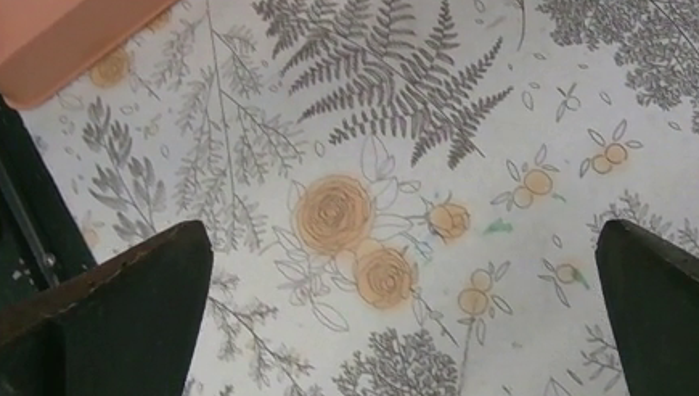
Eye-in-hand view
How much distance separates the camera from pixel (113,274)?
Options: 113 mm | 171 mm | 75 mm
113 mm
Let me check the distance from pixel (543,134) to pixel (113,274).
Options: 242 mm | 681 mm | 406 mm
242 mm
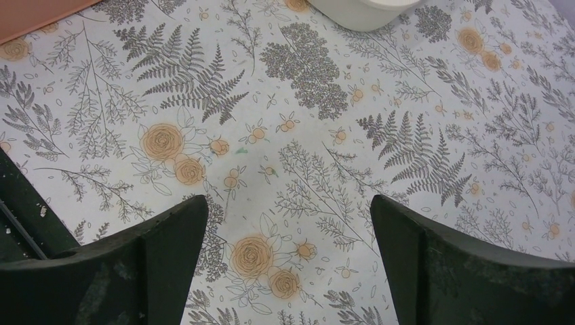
How much distance separates the camera from pixel (37,101)?
Options: 284 mm | 176 mm | 739 mm | 458 mm
284 mm
Let me check the distance from pixel (97,287) to pixel (298,312).
Options: 24 mm | 52 mm | 252 mm | 115 mm
252 mm
